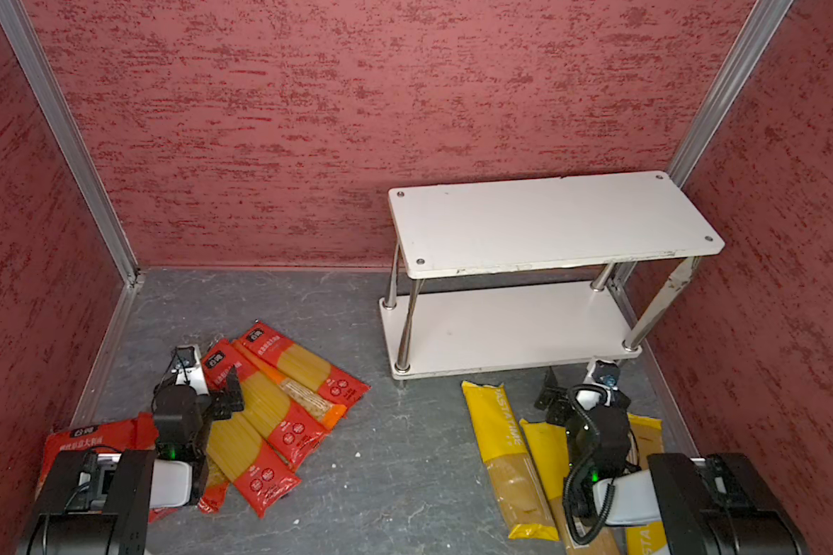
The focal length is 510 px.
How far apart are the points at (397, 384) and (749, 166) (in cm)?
72.0
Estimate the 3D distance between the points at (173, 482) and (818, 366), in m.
0.914
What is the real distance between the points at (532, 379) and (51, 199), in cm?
99.7
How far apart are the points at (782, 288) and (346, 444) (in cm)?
75.7
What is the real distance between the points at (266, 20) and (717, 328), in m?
0.958
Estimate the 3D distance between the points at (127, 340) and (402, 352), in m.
0.613
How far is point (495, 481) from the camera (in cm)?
89.8
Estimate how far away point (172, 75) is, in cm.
90.1
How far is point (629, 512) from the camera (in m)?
0.622
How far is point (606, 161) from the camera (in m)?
1.043
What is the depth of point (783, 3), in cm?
79.9
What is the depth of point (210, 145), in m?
1.007
